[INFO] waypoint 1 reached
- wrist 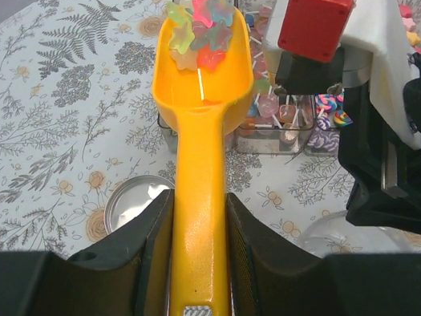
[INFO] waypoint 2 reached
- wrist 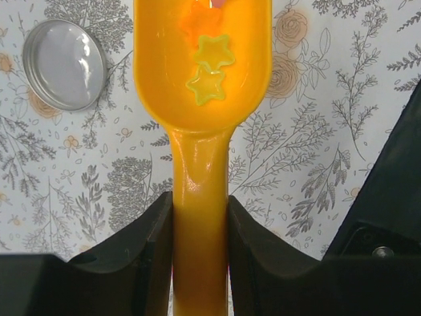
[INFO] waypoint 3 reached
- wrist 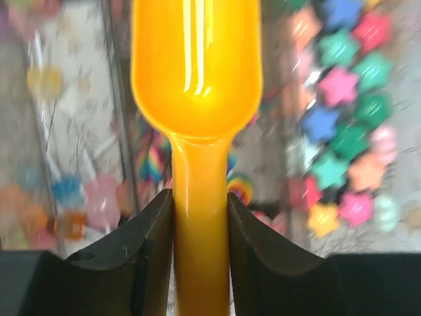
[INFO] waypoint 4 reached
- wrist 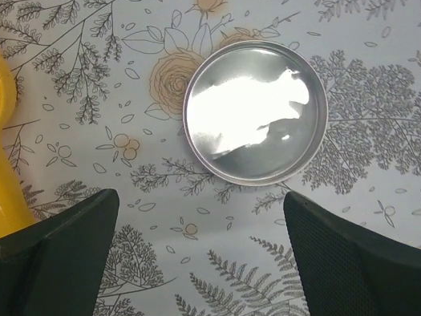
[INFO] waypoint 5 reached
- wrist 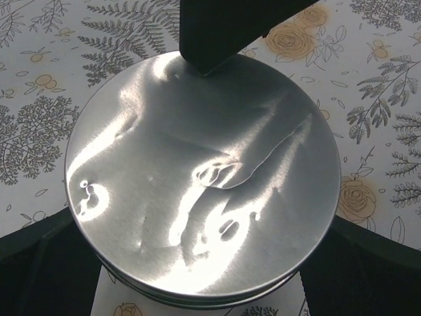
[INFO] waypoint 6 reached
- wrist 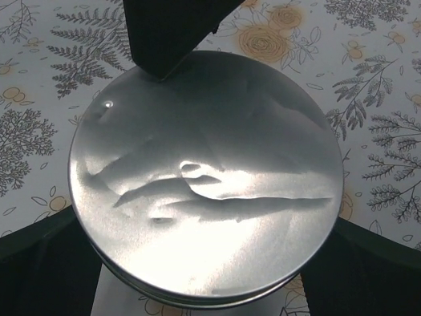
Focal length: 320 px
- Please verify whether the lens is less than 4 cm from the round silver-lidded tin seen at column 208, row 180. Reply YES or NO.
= NO
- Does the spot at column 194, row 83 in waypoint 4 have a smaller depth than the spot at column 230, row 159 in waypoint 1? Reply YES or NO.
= YES
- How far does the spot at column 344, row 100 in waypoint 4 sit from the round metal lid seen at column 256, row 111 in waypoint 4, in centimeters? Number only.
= 5.7
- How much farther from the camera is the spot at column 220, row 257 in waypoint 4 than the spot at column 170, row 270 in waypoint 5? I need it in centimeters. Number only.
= 12.8
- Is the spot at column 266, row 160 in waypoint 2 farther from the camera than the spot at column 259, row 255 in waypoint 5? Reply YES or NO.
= YES
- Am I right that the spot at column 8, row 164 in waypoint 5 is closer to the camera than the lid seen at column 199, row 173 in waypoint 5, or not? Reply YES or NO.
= NO
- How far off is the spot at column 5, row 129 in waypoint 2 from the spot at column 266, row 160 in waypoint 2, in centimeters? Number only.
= 29.3
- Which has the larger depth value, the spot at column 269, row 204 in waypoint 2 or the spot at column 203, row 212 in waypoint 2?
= spot at column 269, row 204 in waypoint 2
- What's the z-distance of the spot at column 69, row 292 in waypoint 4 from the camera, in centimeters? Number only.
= 9.8
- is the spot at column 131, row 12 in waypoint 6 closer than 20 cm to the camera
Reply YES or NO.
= YES
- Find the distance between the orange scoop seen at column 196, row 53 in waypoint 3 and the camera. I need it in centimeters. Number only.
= 15.6
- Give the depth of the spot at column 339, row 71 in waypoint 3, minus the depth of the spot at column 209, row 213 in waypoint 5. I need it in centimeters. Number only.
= 12.3
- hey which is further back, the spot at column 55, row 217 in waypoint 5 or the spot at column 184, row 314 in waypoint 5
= spot at column 184, row 314 in waypoint 5
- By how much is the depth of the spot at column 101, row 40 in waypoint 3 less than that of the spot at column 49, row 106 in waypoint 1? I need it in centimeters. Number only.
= 19.5
